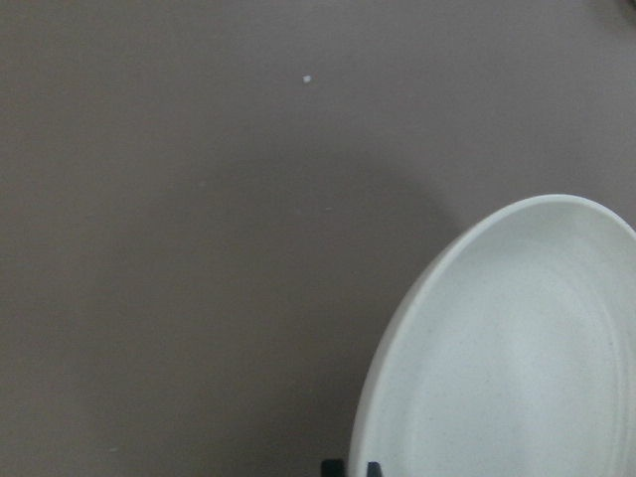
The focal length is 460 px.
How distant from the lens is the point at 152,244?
0.200 metres

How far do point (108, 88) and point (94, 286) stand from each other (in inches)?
3.26

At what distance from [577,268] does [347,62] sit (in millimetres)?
153

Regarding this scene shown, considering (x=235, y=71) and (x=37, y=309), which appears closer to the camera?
(x=37, y=309)

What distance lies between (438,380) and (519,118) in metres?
0.173

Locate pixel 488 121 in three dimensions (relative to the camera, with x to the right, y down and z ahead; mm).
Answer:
(100, -70, 272)

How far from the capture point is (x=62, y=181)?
187 millimetres

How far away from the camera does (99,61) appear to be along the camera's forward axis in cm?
19.2

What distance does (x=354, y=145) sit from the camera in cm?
23.8

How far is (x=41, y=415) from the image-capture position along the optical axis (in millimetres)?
184

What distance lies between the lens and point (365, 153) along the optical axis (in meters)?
0.240

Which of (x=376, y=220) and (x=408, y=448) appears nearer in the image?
(x=408, y=448)

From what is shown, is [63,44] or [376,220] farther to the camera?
[376,220]

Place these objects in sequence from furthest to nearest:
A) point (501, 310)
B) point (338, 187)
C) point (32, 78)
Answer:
point (338, 187) → point (501, 310) → point (32, 78)

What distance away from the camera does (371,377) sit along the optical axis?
0.520 feet

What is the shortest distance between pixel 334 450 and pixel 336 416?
0.017 metres

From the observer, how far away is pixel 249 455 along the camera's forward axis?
21.7cm

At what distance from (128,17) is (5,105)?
2.43 inches

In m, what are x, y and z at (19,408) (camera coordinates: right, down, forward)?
(-0.118, 0.066, 0.181)

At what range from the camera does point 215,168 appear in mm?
211

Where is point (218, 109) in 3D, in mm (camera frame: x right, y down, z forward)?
(-46, -60, 211)

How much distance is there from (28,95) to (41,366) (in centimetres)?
10.8

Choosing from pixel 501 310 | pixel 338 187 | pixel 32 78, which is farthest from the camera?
pixel 338 187
